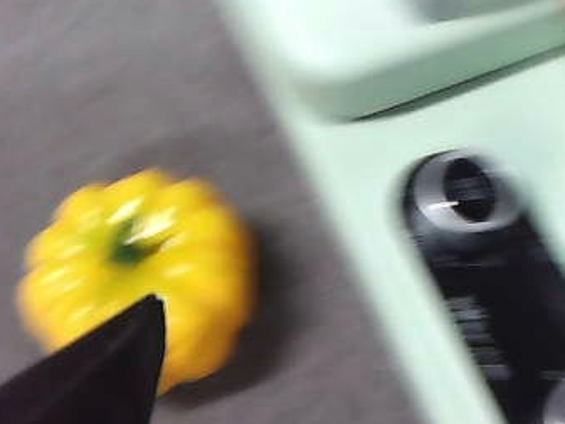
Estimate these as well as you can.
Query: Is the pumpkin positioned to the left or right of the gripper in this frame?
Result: left
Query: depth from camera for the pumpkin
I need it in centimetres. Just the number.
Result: 27
